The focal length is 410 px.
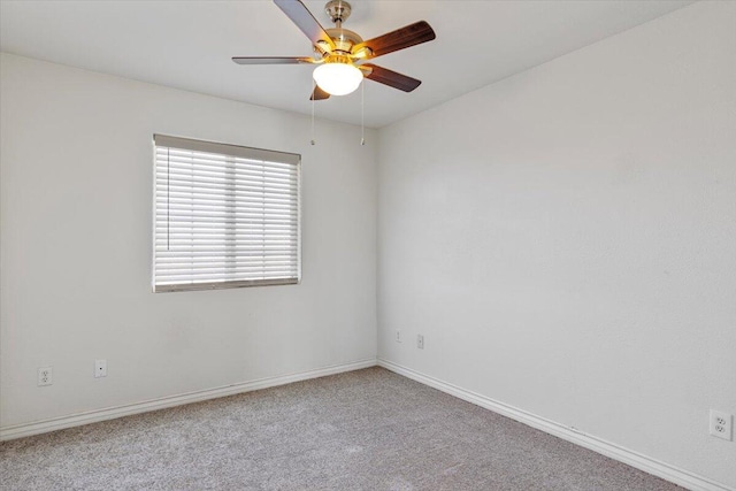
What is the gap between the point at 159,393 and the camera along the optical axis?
124 inches

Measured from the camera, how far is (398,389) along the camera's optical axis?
11.6 ft

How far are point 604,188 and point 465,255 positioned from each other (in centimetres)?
117

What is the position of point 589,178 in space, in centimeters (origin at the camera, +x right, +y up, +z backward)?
(137, 41, -253)

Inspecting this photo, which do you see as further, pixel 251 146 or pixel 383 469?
pixel 251 146

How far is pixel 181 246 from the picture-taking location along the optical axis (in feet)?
10.6

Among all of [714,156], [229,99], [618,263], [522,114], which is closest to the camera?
[714,156]

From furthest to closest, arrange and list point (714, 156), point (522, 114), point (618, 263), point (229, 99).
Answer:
point (229, 99) > point (522, 114) > point (618, 263) > point (714, 156)

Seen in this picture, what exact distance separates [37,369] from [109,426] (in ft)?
1.96

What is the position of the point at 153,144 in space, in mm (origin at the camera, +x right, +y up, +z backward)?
(-1636, 772, -3127)

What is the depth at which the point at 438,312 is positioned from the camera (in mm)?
3592

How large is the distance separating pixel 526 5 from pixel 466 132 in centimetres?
128

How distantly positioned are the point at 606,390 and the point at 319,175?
9.39ft

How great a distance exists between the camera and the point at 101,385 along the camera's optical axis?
2918 millimetres

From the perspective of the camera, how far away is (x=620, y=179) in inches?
93.9

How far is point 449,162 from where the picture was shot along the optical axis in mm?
3508

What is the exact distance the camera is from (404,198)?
13.1 ft

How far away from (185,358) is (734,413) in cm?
345

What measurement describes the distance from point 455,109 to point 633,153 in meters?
1.48

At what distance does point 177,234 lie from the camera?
322 centimetres

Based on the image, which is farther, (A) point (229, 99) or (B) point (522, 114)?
(A) point (229, 99)

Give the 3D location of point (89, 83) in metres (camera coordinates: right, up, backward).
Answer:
(-1.97, 1.15, -2.90)
